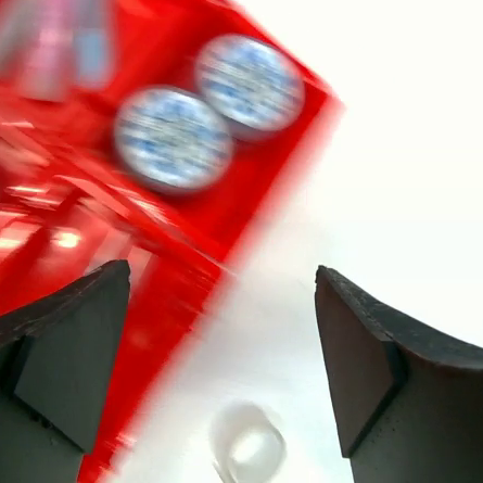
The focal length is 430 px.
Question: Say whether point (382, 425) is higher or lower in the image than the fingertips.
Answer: Point (382, 425) is lower in the image.

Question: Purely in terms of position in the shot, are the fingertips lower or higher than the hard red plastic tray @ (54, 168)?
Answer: In the shot, the fingertips appear lower than the hard red plastic tray @ (54, 168).

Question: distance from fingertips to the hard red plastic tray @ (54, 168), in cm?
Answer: Close to 13.4 cm.

